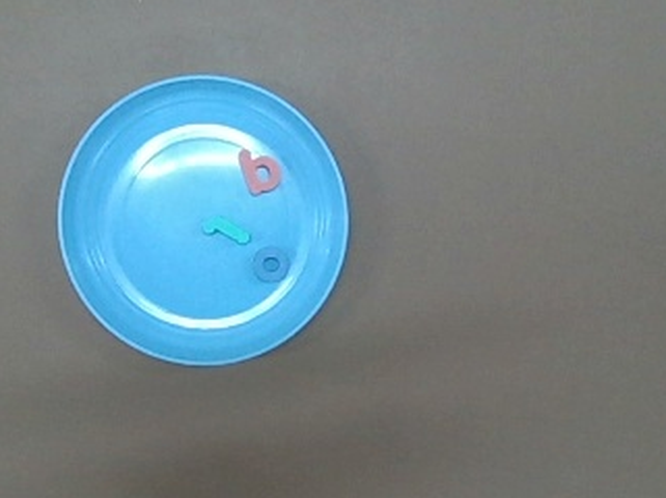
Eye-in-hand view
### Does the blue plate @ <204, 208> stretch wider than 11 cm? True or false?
True.

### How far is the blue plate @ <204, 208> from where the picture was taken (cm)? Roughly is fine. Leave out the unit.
57

